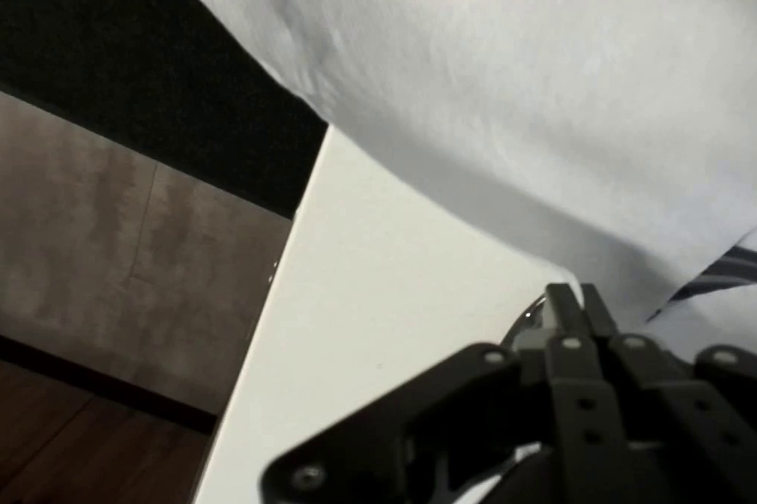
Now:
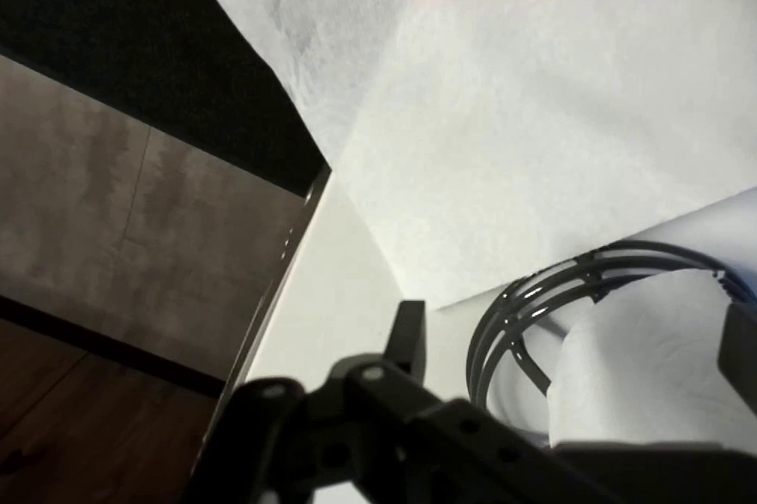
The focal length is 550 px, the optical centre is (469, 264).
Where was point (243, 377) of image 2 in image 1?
[221, 422]
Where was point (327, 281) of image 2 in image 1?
[313, 305]
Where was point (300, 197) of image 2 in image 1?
hidden
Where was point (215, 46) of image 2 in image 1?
[220, 78]
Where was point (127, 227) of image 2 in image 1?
[134, 264]
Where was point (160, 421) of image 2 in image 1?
[167, 465]
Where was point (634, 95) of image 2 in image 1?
[683, 56]
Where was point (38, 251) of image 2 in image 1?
[45, 292]
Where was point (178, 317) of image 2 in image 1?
[186, 355]
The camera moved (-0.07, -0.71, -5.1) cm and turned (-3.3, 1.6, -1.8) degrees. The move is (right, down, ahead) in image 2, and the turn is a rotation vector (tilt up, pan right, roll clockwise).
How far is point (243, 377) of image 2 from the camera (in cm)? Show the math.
In image 1: (221, 422)
Lens distortion: small
With the camera's turn undone = (221, 422) rotated by (3.3, -1.6, 1.8) degrees = (202, 382)
Parallax in x = 202 - 243 = -41 px
Pixels from centre = 202 - 469 = -267 px
Depth = (focal length · move right - pixels from centre · move ahead) / parallax = (550 · (-0.07) - (-267) · (-5.1)) / (-41) = (-38.5 - 1361.7) / (-41) = -1400.2 / (-41) = 34.2 cm
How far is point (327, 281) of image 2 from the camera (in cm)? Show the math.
In image 1: (313, 305)
Lens distortion: small
With the camera's turn undone = (313, 305) rotated by (3.3, -1.6, 1.8) degrees = (296, 268)
Parallax in x = 296 - 327 = -31 px
Pixels from centre = 296 - 469 = -173 px
Depth = (focal length · move right - pixels from centre · move ahead) / parallax = (550 · (-0.07) - (-173) · (-5.1)) / (-31) = (-38.5 - 882.3) / (-31) = -920.8 / (-31) = 29.7 cm
